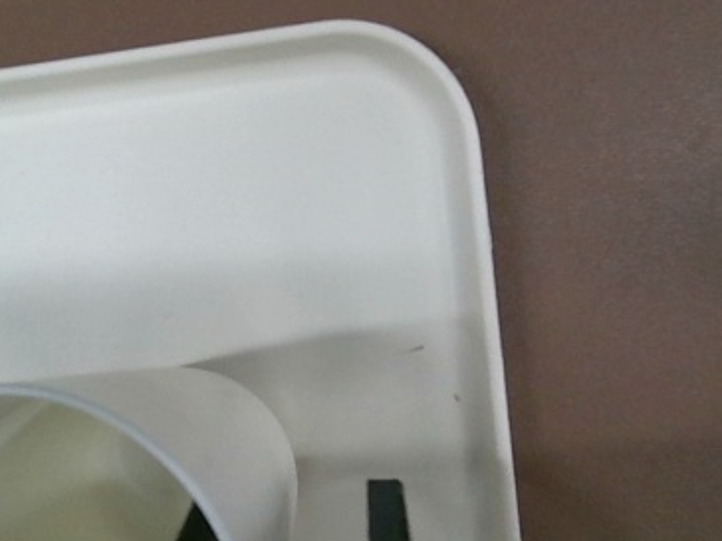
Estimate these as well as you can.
Q1. Quick check: how far is the tray @ (108, 218) from the cup @ (48, 516), in cm? Leave out the unit.
A1. 7.4

Q2. How much is the distance from the spot at pixel (492, 341) to the spot at pixel (92, 322), in cm? Leave out the unit.
A2. 10.3

Q3. Find the distance between the tray @ (108, 218) and the camera. (in cm) Leave out the unit.
A3. 20.0

Q4. How far away from the viewer does the cup @ (48, 516) sit, in cm? Leave out the unit.
A4. 17.9

Q5. Please tell me the depth of the spot at pixel (484, 450) as seen from the camera. (in cm) Leave out the unit.
A5. 18.9

